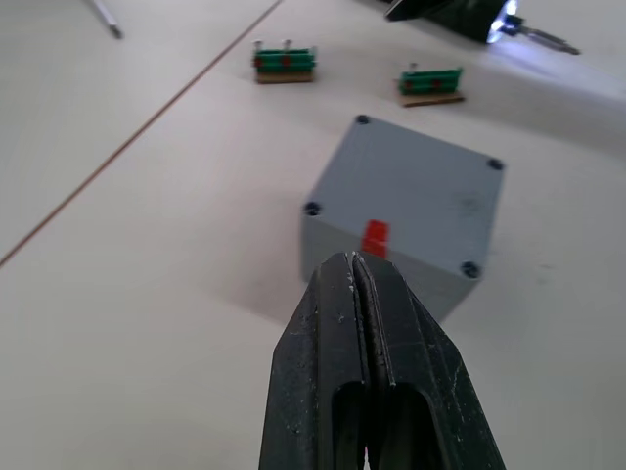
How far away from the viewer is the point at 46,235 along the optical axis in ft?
0.672

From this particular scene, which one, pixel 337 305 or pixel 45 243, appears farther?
pixel 45 243

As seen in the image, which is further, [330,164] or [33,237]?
[33,237]

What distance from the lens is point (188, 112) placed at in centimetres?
26.7

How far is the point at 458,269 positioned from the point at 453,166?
0.055 metres

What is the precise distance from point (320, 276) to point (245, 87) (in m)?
0.243

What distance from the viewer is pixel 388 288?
7.5 centimetres

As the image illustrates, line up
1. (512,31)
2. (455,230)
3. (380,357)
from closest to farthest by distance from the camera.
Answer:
(380,357)
(455,230)
(512,31)

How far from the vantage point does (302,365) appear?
0.206 ft

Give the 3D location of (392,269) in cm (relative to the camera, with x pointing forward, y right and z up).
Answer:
(8.1, 1.7, -0.7)

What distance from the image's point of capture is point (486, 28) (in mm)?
330

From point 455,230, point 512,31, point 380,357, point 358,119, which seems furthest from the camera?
point 512,31

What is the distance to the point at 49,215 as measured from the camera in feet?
0.696

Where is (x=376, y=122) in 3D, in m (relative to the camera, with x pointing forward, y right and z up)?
(0.192, 0.031, 0.055)

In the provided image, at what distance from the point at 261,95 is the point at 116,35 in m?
0.140

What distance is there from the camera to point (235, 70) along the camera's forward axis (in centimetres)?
29.6

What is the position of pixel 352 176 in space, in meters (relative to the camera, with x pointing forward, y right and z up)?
(0.170, 0.017, 0.025)

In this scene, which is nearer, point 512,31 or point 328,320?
point 328,320

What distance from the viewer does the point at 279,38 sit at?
1.062 feet

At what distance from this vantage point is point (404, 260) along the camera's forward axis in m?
0.152

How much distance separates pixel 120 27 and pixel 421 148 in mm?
285

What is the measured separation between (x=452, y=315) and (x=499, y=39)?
288mm

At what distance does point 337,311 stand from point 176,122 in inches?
9.12
